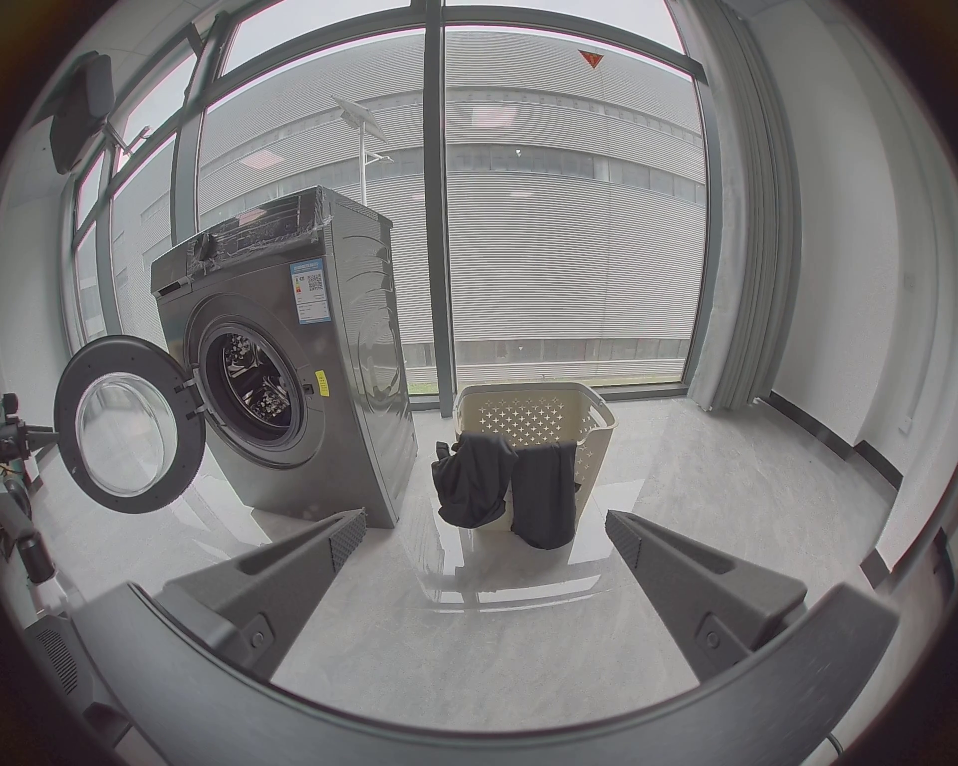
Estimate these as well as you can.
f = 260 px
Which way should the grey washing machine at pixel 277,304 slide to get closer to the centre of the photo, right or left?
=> right
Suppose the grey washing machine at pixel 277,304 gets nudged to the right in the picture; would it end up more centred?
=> yes
